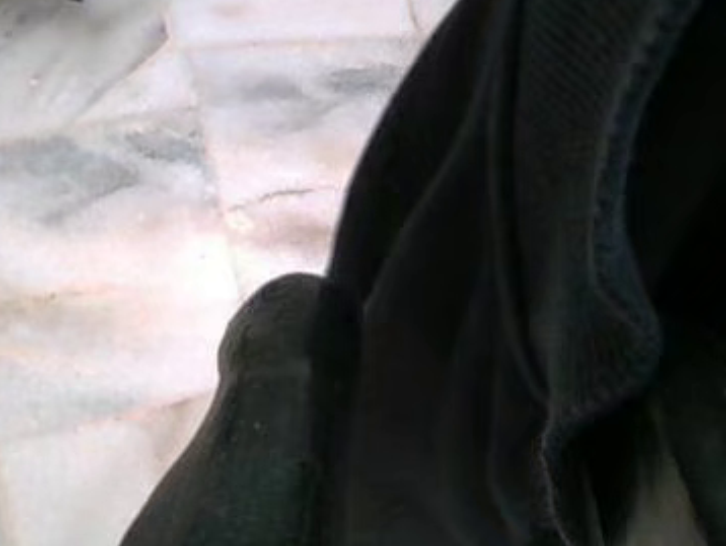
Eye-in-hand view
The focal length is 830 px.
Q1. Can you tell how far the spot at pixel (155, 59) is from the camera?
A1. The camera is 1.015 m from the spot at pixel (155, 59).

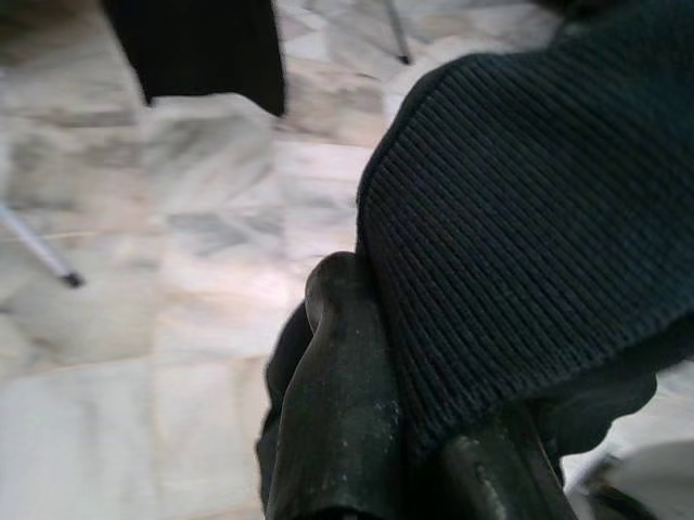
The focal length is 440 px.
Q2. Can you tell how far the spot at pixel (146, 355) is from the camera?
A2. The camera is 0.825 m from the spot at pixel (146, 355).

